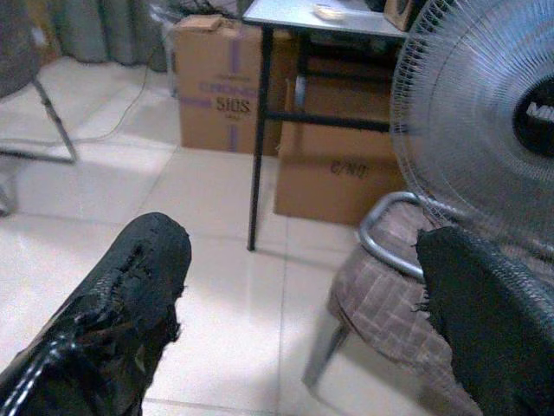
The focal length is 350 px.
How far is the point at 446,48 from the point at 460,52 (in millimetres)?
21

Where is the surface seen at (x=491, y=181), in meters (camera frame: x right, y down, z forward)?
(0.290, -0.030, 0.479)

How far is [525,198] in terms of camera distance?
468mm

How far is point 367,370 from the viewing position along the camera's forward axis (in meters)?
0.87

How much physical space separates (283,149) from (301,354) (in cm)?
61.8

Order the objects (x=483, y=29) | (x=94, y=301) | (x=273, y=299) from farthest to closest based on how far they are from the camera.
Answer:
(x=273, y=299) > (x=483, y=29) > (x=94, y=301)

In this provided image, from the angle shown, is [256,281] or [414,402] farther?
[256,281]

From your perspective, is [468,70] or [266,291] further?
[266,291]

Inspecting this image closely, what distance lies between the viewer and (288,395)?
0.81 meters

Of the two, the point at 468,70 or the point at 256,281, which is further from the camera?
the point at 256,281

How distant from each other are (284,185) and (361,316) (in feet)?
2.47

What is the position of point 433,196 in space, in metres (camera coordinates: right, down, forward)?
(0.261, -0.012, 0.589)

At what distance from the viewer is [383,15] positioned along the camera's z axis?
0.94 meters

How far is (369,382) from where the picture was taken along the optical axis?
2.784 ft

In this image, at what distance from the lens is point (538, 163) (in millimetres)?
417

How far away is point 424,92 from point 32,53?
127.0 centimetres

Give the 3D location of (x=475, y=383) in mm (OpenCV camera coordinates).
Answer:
(43, 39, 77)

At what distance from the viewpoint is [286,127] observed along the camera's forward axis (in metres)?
1.11

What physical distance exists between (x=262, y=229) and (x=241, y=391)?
562 millimetres

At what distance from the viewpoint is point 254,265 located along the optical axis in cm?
111.7

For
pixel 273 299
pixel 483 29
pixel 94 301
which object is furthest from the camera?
pixel 273 299

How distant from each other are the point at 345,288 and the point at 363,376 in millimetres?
419

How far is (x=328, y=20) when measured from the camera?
0.80 m
